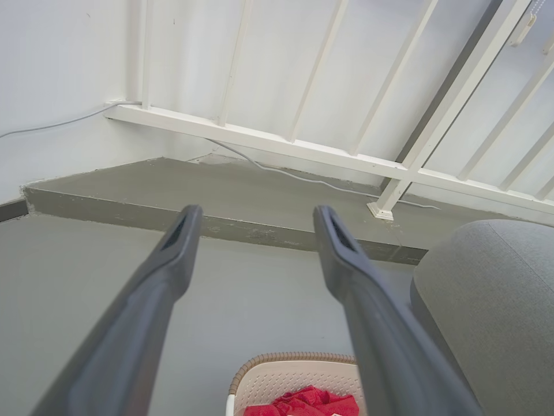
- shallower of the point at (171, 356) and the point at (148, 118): The point at (171, 356)
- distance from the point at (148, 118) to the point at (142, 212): 229 millimeters
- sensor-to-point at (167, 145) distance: 833 millimeters
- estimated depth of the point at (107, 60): 552 millimeters
